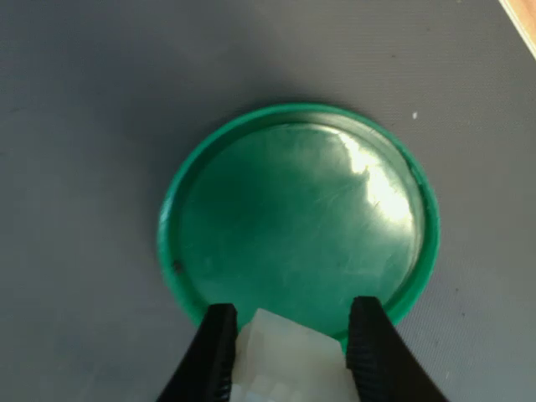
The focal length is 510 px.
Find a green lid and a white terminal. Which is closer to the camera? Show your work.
Green lid: pixel (297, 219), depth ~ 15.9 cm
White terminal: pixel (289, 363), depth ~ 10.4 cm
Compare the depths: 10.4 < 15.9
Closer to the camera: white terminal
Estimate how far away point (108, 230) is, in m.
0.16
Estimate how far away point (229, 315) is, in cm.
10.5
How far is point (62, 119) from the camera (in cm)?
14.6
